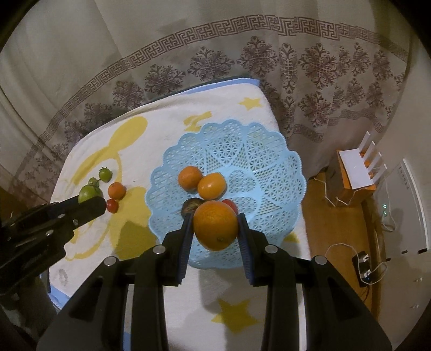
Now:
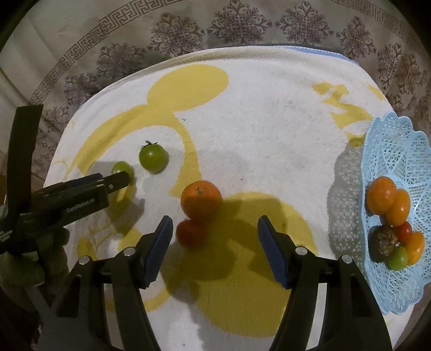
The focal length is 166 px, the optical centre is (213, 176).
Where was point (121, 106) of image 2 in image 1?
[97, 146]
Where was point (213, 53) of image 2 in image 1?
[144, 108]
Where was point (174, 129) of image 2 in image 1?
[116, 160]
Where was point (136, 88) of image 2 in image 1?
[106, 135]
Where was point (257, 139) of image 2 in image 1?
[145, 161]
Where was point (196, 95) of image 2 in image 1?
[129, 139]
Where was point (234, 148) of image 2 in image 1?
[135, 167]
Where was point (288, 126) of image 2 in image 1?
[160, 151]
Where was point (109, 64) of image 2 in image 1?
[92, 115]
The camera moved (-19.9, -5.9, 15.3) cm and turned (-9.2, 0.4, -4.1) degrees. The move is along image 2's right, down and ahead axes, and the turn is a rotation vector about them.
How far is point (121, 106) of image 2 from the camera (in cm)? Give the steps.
In image 1: (97, 146)
Lens distortion: too large to triangulate
Depth ≈ 27.3 cm
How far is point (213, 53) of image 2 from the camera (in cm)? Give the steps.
In image 1: (144, 108)
Lens distortion: too large to triangulate
Depth ≈ 25.8 cm
